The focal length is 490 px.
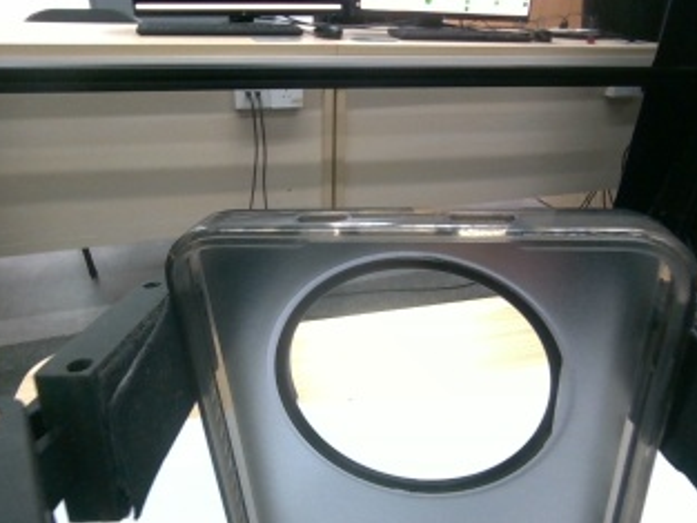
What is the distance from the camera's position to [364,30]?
4.935 ft

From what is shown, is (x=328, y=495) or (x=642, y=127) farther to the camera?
(x=642, y=127)

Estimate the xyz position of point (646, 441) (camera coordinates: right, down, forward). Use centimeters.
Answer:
(4.8, 2.9, 7.5)

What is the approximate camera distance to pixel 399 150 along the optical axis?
1.439 meters

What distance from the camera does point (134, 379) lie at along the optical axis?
0.068 m

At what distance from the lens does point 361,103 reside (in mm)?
1337

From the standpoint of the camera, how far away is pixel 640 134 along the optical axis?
1.195 m

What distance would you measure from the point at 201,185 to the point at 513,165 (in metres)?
0.989

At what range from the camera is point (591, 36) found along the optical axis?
175.3cm

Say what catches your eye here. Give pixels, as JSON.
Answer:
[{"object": "clear phone case", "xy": [430, 375]}]

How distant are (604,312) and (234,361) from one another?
57 millimetres

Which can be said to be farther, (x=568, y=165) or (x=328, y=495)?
(x=568, y=165)

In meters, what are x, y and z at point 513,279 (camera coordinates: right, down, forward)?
(0.024, 0.003, 0.071)

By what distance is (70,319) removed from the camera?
4.787 ft

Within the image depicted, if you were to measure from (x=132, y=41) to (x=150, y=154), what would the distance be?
0.261m

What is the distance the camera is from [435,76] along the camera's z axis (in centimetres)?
94.0

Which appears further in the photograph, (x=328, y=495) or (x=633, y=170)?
(x=633, y=170)

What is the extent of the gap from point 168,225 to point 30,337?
1.725 feet
